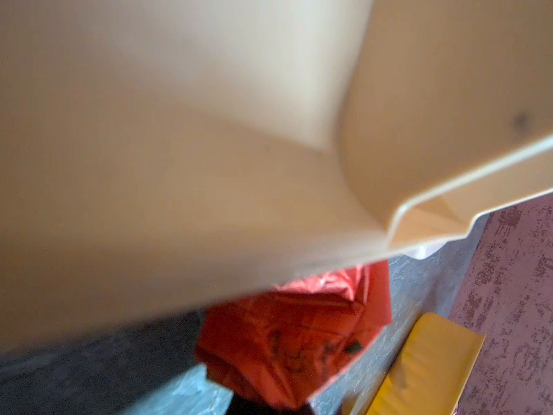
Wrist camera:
Distance between pixel <527, 358> and pixel <270, 348> please
Options: 2070 mm | 760 mm | 1254 mm | 3417 mm
760 mm
From this vantage point, how far off is pixel <447, 367>?
Options: 282 mm | 546 mm | 1058 mm | 145 mm
282 mm
Q: distance between pixel <542, 344> and pixel <236, 373>?
Options: 2648 mm | 1415 mm | 756 mm | 4955 mm
756 mm
Report the depth value at pixel <268, 365>.
Options: 65 mm | 19 mm | 35 mm
65 mm
What's the depth to pixel <270, 348>?
Options: 223 mm | 149 mm | 99 mm | 66 mm
66 mm
Looking at this photo, would you say pixel <364, 380> is nearer to the camera than pixel <542, 344>?
Options: Yes | No
Yes
Find the distance between pixel <236, 373> and the camera.
Options: 65 mm | 93 mm
65 mm
How far is pixel <447, 367> to pixel <364, 380>?
Options: 248 mm | 26 mm | 117 mm | 55 mm
117 mm
